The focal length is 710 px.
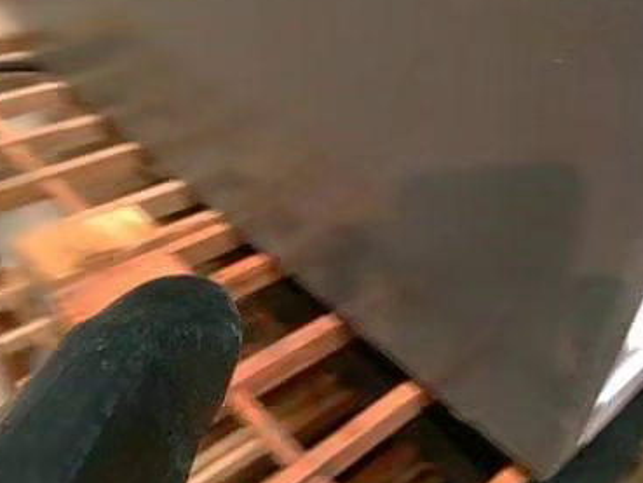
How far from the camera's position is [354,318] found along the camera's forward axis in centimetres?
29.3

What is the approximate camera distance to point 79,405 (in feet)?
0.220

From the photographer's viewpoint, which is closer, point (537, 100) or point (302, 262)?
point (537, 100)

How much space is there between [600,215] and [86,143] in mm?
298

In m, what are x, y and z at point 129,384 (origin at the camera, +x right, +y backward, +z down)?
(-0.019, -0.072, 0.014)

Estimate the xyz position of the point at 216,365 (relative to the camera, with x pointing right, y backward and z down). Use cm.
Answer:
(-1.3, -9.1, 1.6)

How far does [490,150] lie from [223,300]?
0.117 m

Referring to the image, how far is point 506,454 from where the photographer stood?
0.259 metres

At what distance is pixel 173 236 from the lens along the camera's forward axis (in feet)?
1.028

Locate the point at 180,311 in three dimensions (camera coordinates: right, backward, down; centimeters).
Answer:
(-1.7, -8.6, 0.8)

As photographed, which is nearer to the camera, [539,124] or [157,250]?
[539,124]

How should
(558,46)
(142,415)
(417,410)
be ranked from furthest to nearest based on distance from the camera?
(417,410), (558,46), (142,415)

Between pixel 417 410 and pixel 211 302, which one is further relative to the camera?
pixel 417 410

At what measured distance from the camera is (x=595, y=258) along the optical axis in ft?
0.595

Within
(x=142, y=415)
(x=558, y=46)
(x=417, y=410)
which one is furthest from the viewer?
(x=417, y=410)

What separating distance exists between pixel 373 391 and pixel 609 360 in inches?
4.66

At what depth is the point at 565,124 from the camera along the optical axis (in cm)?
16.9

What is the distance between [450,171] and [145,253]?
0.144 m

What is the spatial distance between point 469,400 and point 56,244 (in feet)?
0.563

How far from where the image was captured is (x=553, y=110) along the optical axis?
17.0 cm

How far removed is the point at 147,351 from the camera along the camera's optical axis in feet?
0.251

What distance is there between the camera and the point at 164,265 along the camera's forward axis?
29.4cm

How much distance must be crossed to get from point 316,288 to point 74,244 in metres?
0.099
